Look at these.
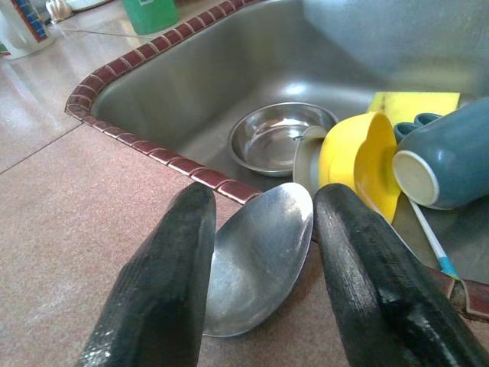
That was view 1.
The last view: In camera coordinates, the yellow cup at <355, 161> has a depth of 9 in.
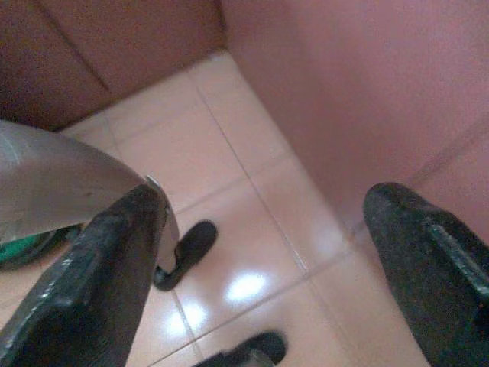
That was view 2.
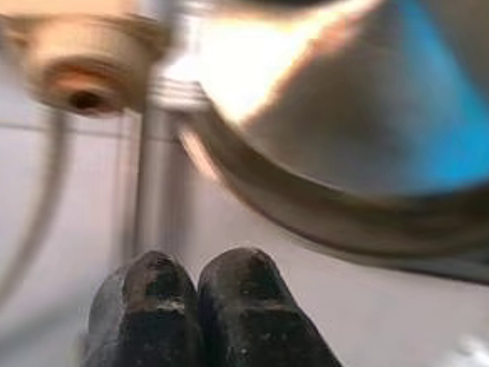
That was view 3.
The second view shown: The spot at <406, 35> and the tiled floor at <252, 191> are 21 in apart.
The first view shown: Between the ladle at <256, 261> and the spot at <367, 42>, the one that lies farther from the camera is the spot at <367, 42>.
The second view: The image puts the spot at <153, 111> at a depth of 37 in.
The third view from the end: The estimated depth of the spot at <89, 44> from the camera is 16 in.
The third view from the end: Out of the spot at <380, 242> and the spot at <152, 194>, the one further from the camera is the spot at <152, 194>.
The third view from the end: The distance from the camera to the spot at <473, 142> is 10 in.
